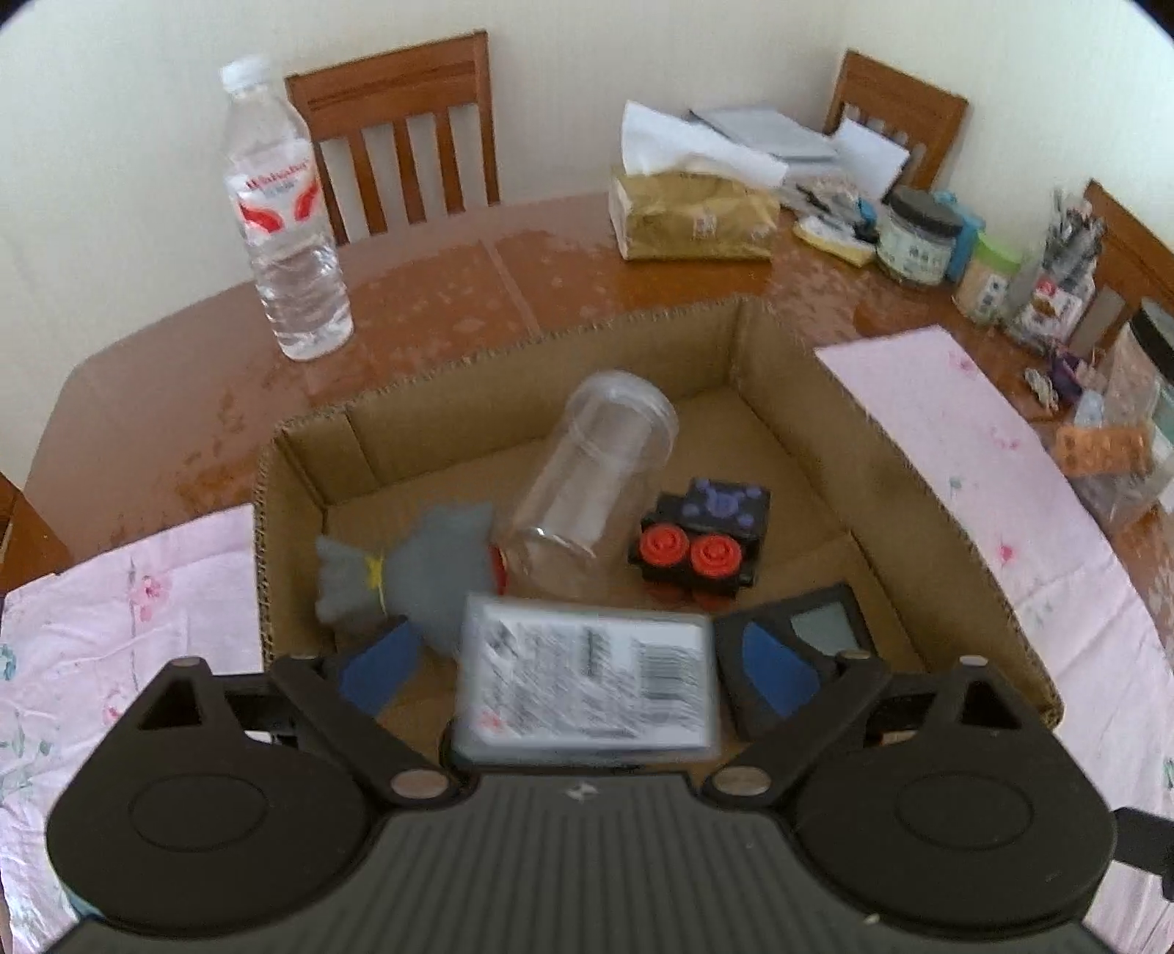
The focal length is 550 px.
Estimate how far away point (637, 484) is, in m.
0.221
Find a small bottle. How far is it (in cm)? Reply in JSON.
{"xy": [271, 170], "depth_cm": 24.3}
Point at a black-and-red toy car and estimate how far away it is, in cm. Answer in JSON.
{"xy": [698, 544], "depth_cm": 21.0}
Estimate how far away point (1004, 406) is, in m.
0.320
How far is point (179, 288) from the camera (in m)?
0.886
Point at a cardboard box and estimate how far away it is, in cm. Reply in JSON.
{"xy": [356, 468], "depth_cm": 25.0}
